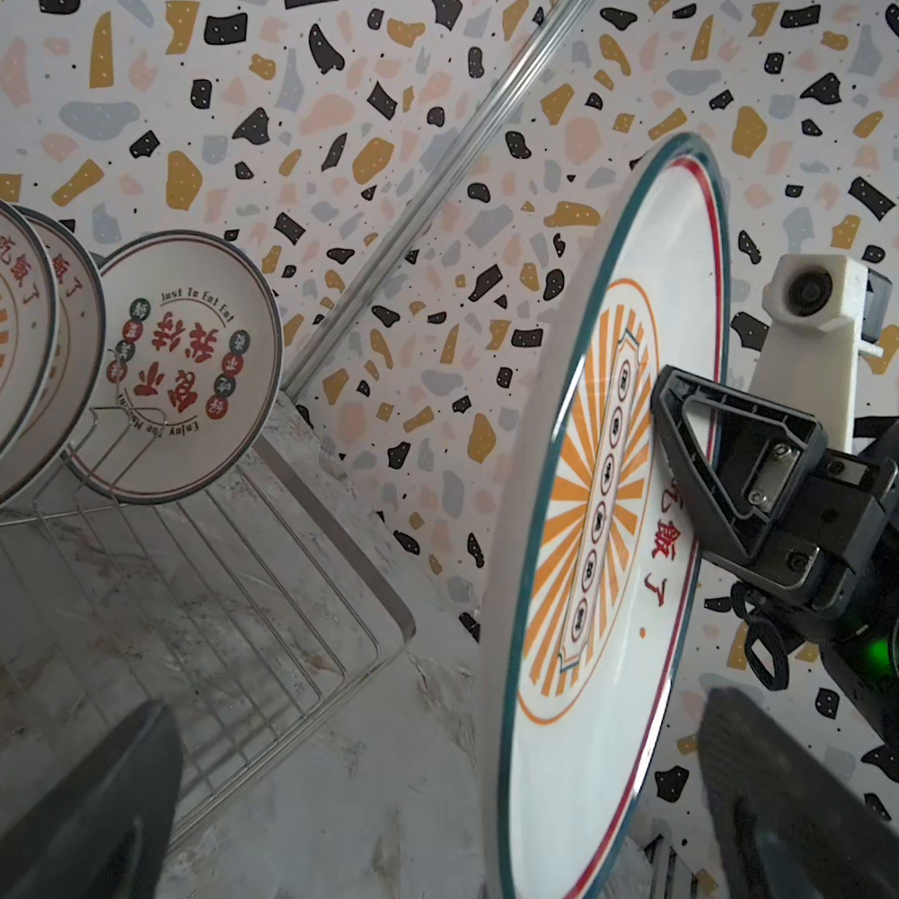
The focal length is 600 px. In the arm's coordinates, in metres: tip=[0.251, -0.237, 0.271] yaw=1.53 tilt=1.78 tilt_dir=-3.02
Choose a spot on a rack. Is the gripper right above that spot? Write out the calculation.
Rack: pixel (195, 569)
Where the gripper would land: below the picture
Offset right in the picture ≈ -0.049 m
Offset up in the picture ≈ 0.350 m
Picture right, in the arm's axes = (cos(yaw), sin(yaw)) = (cos(1.53), sin(1.53)) = (0.041, 0.999)
Picture up, in the arm's axes = (-sin(yaw), cos(yaw)) = (-0.999, 0.041)
Move = offset right × picture right + offset up × picture up = -0.049 × (0.041, 0.999) + 0.350 × (-0.999, 0.041) = (-0.352, -0.035) m
New position = tip + move = (0.251, -0.237) + (-0.352, -0.035) = (-0.101, -0.272) m
Distance to move = √((-0.352)² + (-0.035)²) = 0.354 m
Lined up (within 0.02 m)? 0.354 ≥ 0.02, so no
